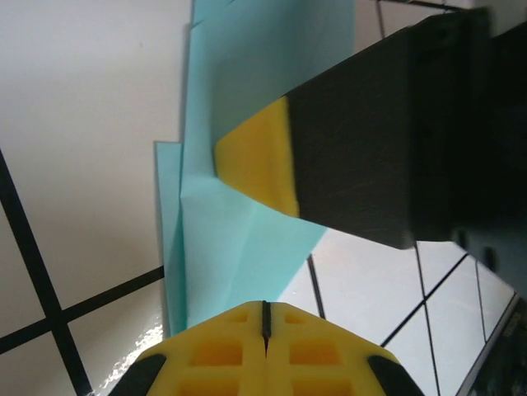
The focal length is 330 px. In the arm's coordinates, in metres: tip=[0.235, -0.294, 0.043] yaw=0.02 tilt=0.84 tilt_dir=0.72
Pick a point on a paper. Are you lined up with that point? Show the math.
Paper: pixel (239, 239)
Spot straight below the gripper: (206, 295)
Error right in the image ≈ 0.014 m
Error up in the image ≈ 0.020 m
Image right, in the arm's axes = (cos(yaw), sin(yaw)) = (cos(0.02), sin(0.02)) = (1.000, 0.020)
Image up, in the arm's axes = (-sin(yaw), cos(yaw)) = (-0.020, 1.000)
Move = error right × image right + error up × image up = 0.014 × (1.000, 0.020) + 0.020 × (-0.020, 1.000) = (0.014, 0.020) m
Goal = tip + move = (0.235, -0.294) + (0.014, 0.020) = (0.249, -0.274) m
Distance to move = √(0.014² + 0.020²) = 0.024 m
Lined up (within 0.02 m)? 0.024 ≥ 0.02, so no
